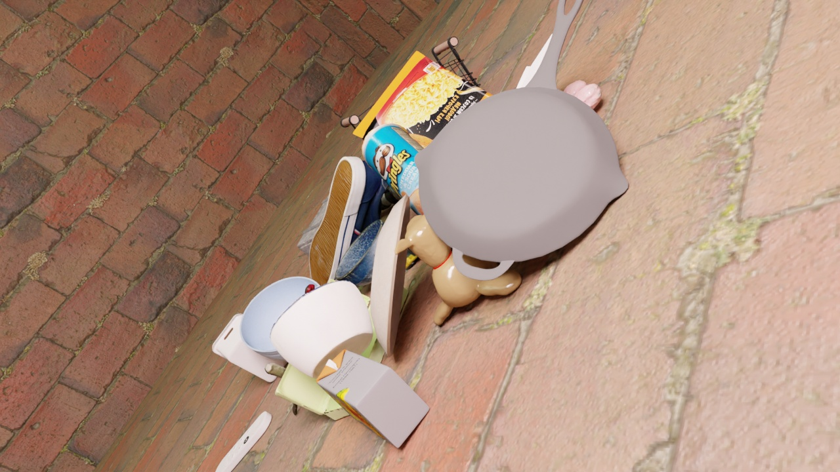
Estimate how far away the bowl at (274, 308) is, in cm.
100.6
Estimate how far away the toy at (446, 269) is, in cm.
63.0
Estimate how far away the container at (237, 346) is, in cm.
105.9
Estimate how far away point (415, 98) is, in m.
1.038
